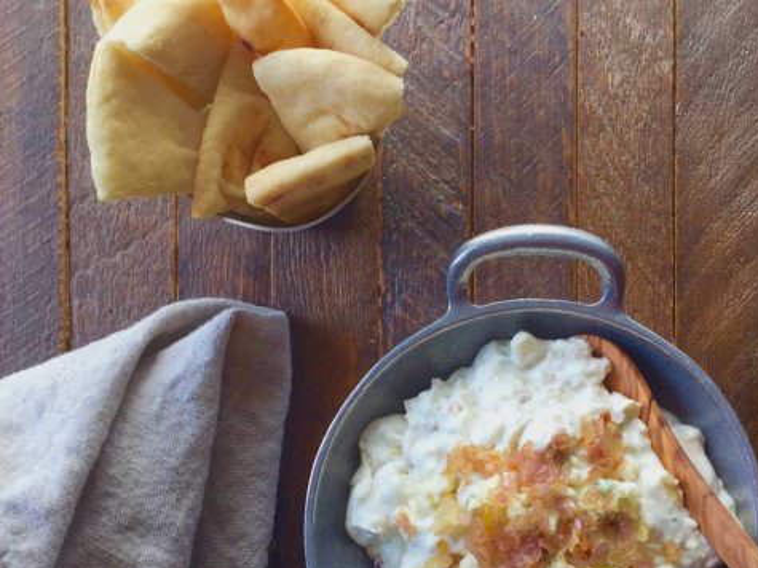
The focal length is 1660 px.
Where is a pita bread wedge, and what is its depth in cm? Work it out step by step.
Location: (236, 139)
Opposite edges: (219, 213), (254, 55)
Apparent span = √((254 - 219)² + (213 - 55)²) = 162 px
Real span ≈ 6.1 cm
Depth = focal length × real span / apparent span = 1660 × 6.1 / 162 = 62.5 cm
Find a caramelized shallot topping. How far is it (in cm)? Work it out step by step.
Location: (546, 528)
Opposite edges: (431, 560), (639, 503)
Apparent span = √((639 - 431)² + (560 - 503)²) = 216 px
Real span ≈ 8.0 cm
Depth = focal length × real span / apparent span = 1660 × 8.0 / 216 = 61.5 cm
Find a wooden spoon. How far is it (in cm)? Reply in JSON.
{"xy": [741, 543], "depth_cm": 61.4}
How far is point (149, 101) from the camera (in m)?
0.625
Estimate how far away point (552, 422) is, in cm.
63.1
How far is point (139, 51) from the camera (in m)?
0.604
